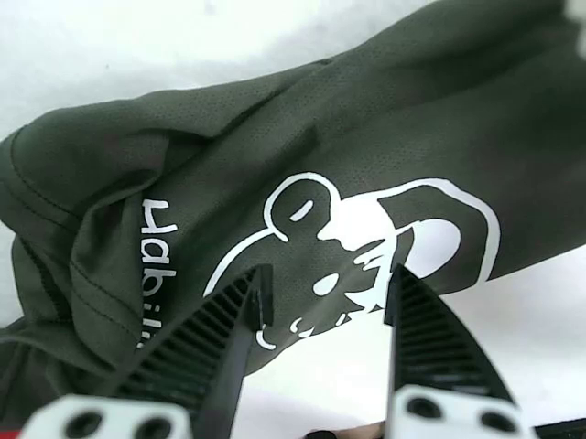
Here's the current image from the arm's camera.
- point-to-point distance pixel (512, 283)–pixel (518, 16) (cm): 14
- pixel (303, 37) depth estimate (cm): 16
- closer: the shirt at (366, 110) or pixel (60, 305): shirt at (366, 110)
- measured depth of pixel (265, 246) (cm): 16
- depth to pixel (175, 224) (cm): 17
- camera range to pixel (512, 283) (cm): 22
